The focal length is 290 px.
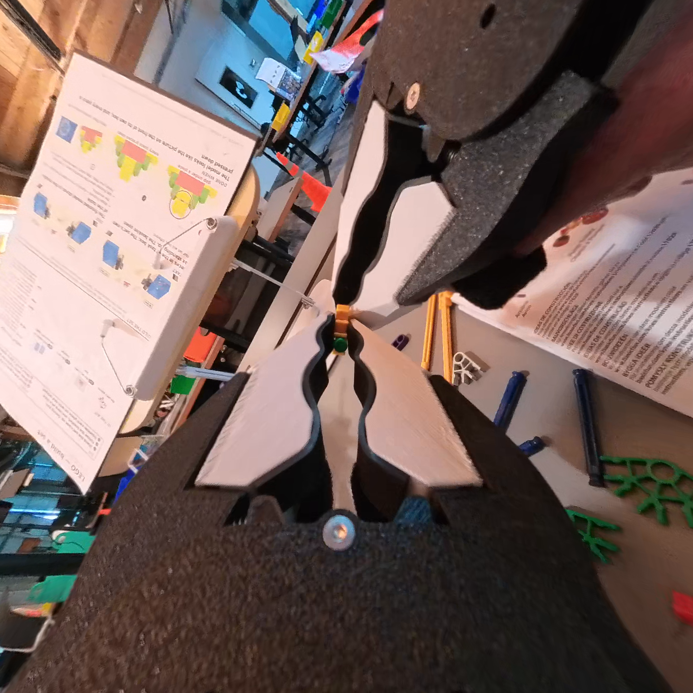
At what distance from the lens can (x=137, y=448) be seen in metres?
1.920

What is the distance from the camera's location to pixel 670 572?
108mm

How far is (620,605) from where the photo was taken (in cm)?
11.4

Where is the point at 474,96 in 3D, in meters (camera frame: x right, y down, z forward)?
(0.029, -0.057, 0.066)

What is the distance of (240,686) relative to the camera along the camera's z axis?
3.6 cm

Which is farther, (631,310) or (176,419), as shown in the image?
(176,419)

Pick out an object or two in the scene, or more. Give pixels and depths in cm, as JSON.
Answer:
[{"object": "instruction board", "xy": [112, 225], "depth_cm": 33.0}, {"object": "small orange connector", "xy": [342, 318], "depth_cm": 13.5}, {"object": "grey table", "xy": [532, 375], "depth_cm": 17.1}, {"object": "leaflet", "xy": [618, 300], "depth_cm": 13.8}, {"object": "grey connector", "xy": [467, 367], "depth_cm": 20.1}, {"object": "short green rod", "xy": [340, 344], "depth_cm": 13.2}]

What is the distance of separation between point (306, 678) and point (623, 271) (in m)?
0.190

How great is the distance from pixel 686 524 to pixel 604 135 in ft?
0.458

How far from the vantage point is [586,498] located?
13.3cm

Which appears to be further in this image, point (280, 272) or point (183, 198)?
point (280, 272)

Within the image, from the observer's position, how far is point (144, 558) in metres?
0.051

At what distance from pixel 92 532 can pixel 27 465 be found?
456.3 centimetres

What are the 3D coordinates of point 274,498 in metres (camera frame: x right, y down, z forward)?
(-0.016, 0.034, 0.065)

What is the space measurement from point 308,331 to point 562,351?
0.135 meters

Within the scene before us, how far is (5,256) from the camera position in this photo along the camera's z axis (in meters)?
0.377

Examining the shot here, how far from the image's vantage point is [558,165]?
6.2 centimetres

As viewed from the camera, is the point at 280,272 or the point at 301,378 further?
the point at 280,272
